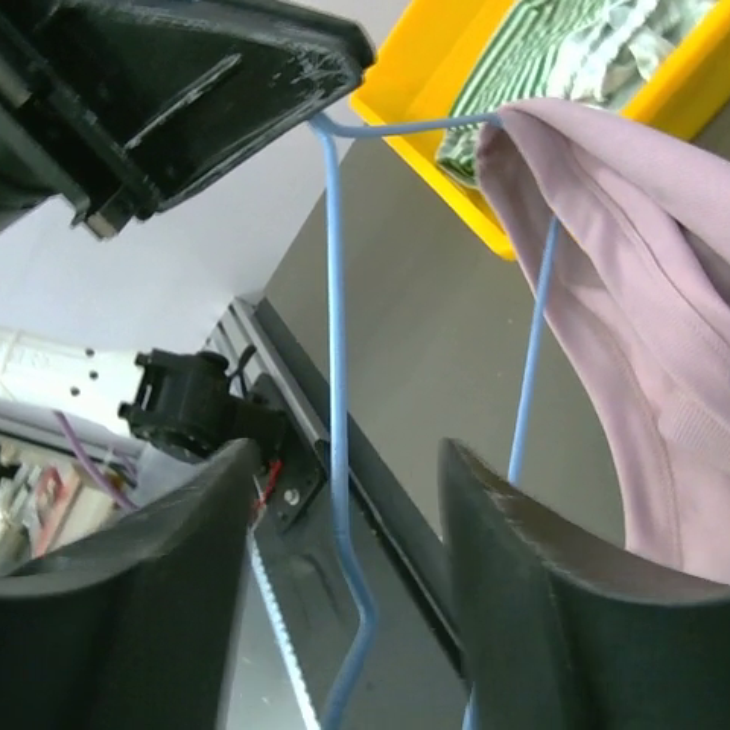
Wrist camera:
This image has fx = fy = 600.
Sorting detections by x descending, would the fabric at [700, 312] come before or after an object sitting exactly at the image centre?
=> before
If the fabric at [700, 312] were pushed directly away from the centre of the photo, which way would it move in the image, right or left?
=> right
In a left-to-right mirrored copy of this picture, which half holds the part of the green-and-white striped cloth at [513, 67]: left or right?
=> left
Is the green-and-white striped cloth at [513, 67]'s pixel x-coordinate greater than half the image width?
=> yes
